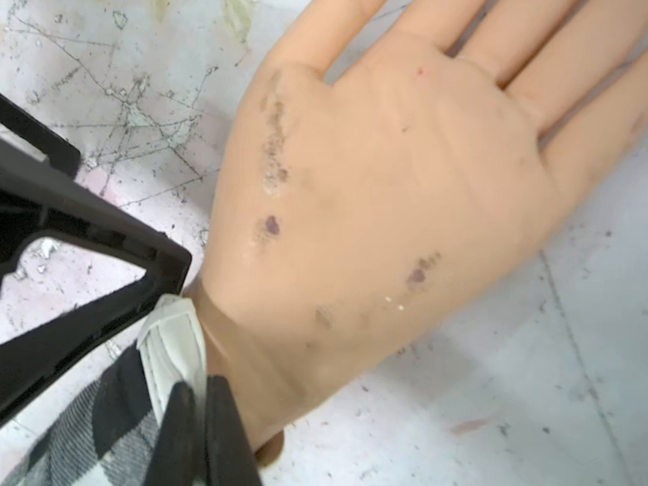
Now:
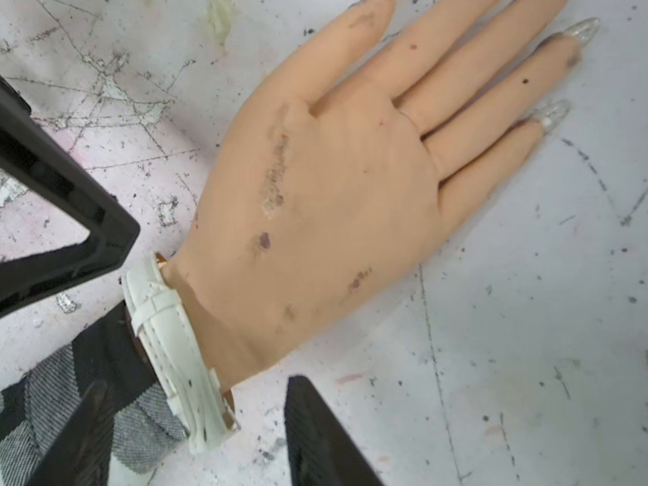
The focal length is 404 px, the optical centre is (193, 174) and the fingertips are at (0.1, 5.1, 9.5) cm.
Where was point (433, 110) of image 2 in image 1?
[504, 42]
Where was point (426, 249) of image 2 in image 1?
[537, 228]
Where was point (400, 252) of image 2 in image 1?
[487, 231]
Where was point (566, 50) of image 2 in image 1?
out of view
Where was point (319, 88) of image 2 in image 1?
[324, 50]
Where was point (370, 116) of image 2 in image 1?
[403, 68]
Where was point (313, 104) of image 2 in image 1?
[324, 71]
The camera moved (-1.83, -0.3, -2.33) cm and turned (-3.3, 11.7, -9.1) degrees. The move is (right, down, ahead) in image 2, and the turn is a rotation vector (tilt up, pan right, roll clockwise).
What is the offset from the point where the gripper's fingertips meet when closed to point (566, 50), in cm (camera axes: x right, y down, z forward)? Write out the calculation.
In image 1: out of view, so can't triangulate
Depth: about 15.4 cm
Right of the camera: about 14.3 cm
Down from the camera: about -4.4 cm
Offset = (right, down, depth) - fingertips = (14.3, -4.4, 15.4) - (0.1, 5.1, 9.5) = (14.2, -9.5, 5.9) cm
Would the fingertips close on that exact spot? no
